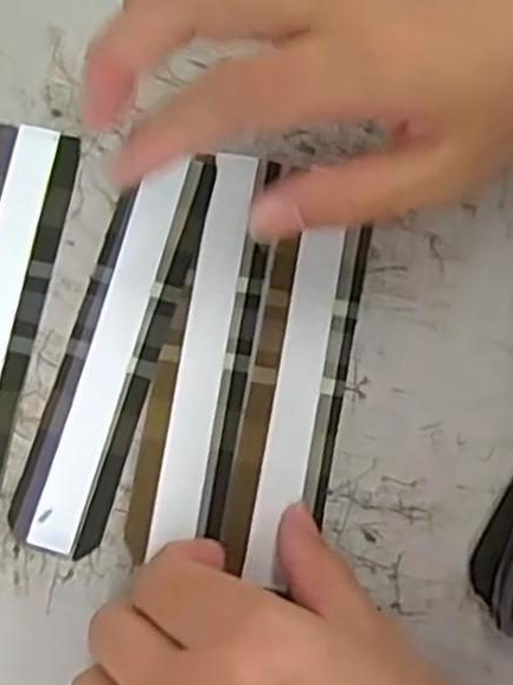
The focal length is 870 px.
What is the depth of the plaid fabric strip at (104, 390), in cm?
29.6
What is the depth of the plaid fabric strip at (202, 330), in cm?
29.6
